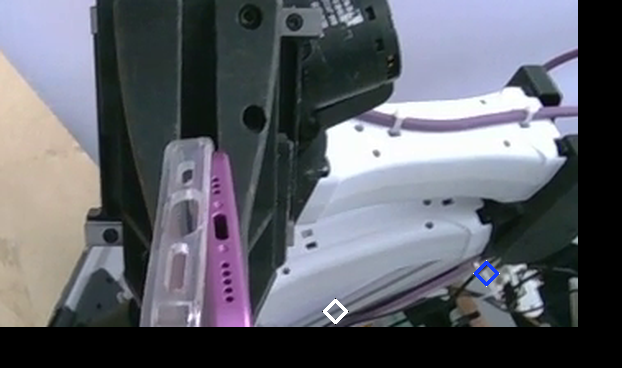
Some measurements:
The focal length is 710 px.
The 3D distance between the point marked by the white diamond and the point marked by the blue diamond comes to 191 millimeters.
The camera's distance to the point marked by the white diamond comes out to 824 millimeters.
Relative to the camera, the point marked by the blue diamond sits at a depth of 863 millimeters.
